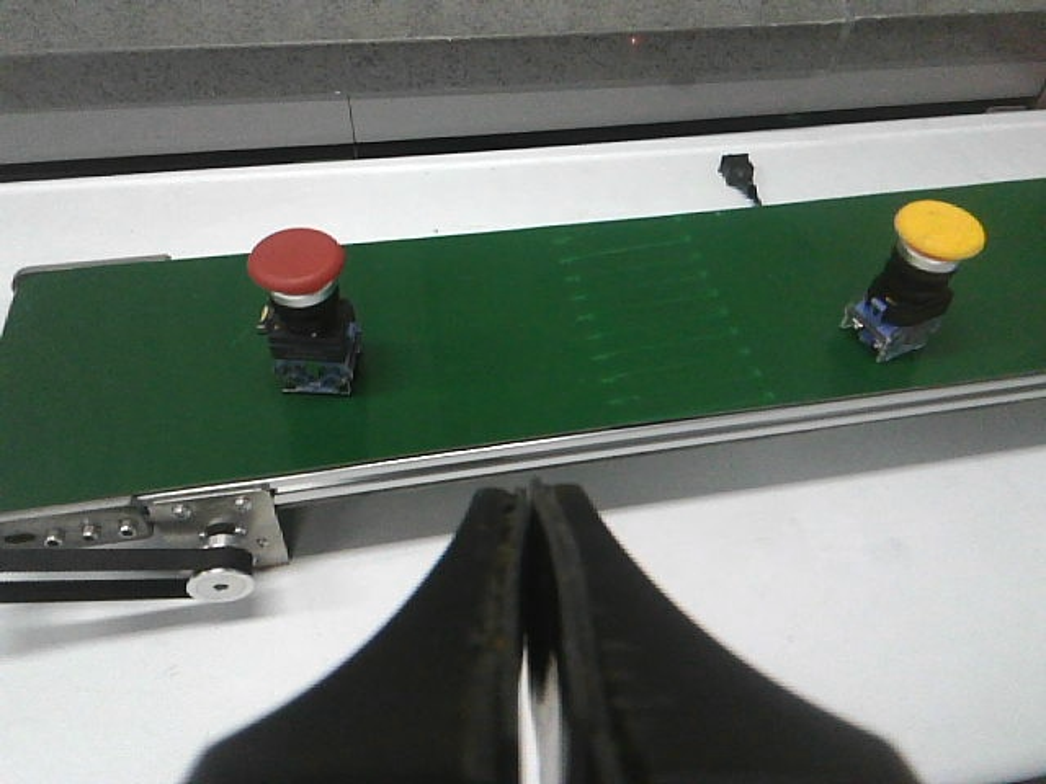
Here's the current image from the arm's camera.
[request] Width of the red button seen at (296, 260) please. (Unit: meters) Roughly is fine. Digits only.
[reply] 0.04
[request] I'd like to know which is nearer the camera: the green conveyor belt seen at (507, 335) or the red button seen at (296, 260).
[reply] red button
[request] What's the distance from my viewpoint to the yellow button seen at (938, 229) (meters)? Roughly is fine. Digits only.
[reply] 0.36
